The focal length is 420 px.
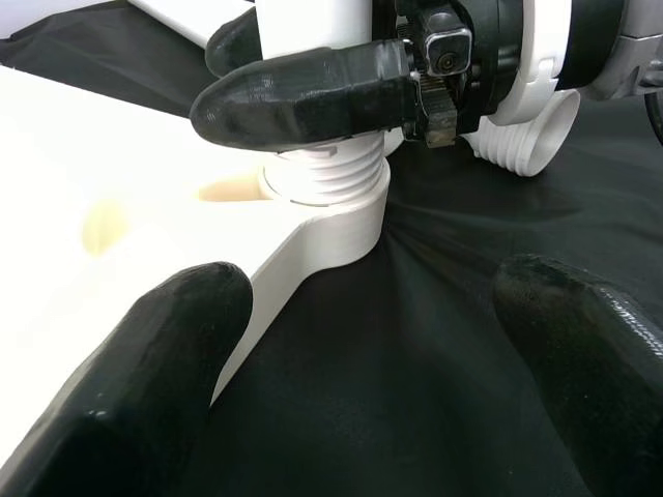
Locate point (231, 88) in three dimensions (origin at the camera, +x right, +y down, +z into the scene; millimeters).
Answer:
(-27, -42, 111)

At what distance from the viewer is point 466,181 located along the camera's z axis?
8.65 inches

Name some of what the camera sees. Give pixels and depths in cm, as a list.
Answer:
- corner socket [320, 223]: 15.4 cm

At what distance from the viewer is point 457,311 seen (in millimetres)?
165

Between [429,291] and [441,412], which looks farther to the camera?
[429,291]

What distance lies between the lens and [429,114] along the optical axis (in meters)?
0.116

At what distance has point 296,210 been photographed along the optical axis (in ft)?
0.505

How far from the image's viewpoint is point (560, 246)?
0.615ft

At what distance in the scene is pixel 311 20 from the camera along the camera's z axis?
11.2 centimetres

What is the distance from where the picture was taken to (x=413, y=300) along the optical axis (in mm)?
170

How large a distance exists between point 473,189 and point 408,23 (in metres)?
0.118

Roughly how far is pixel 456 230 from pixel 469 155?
0.201ft

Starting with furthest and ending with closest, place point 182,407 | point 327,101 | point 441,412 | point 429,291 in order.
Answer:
point 429,291, point 441,412, point 327,101, point 182,407

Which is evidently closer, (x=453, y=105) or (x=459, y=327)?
(x=453, y=105)

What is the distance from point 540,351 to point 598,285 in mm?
18

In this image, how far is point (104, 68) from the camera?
0.304m

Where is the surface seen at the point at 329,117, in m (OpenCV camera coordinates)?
(-0.002, -0.034, 0.110)
